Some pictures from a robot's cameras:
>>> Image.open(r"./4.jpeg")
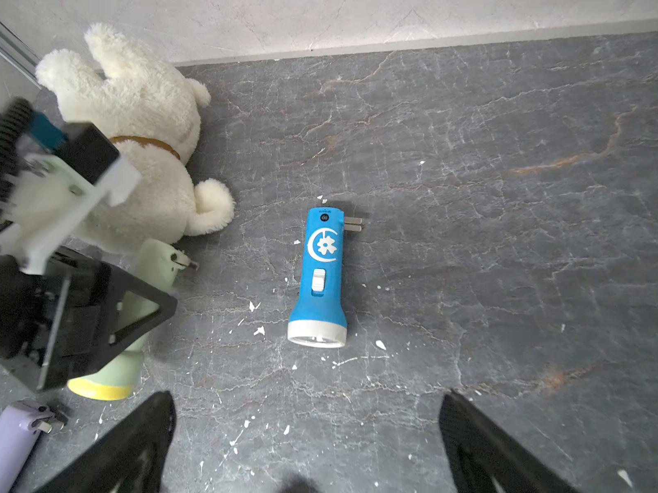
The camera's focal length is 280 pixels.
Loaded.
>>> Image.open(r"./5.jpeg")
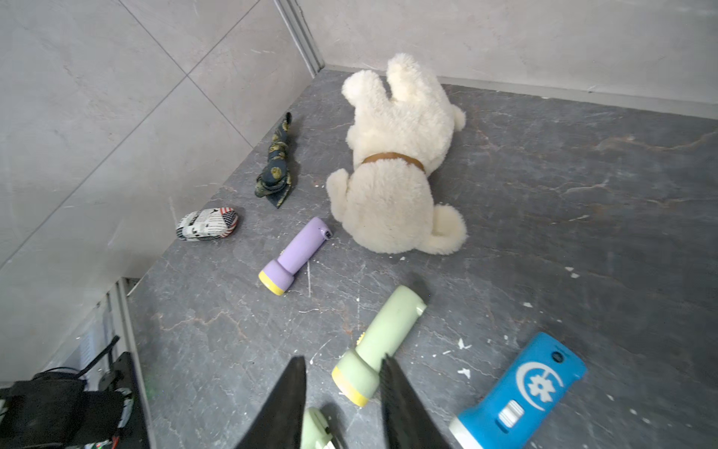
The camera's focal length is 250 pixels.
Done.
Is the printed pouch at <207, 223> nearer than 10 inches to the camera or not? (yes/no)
No

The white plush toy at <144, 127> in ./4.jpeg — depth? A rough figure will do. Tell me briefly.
Estimated at 11 inches.

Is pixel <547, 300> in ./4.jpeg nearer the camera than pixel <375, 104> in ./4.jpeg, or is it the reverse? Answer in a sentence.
Pixel <547, 300> in ./4.jpeg is closer to the camera.

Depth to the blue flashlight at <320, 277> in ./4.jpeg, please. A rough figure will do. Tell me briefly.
About 9 inches from the camera.

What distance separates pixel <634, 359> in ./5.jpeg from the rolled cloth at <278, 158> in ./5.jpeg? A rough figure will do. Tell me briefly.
approx 21 inches

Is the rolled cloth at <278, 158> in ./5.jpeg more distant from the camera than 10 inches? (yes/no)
Yes

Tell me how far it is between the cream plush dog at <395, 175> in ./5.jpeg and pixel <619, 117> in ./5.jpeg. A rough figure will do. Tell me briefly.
Straight line: 11 inches.

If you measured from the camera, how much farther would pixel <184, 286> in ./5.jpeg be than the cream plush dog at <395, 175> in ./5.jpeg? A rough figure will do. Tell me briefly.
8 inches farther.

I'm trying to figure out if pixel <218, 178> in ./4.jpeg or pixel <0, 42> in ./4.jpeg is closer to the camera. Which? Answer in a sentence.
Pixel <218, 178> in ./4.jpeg is closer to the camera.

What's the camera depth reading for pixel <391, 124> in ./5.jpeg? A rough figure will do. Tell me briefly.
Depth: 12 inches.

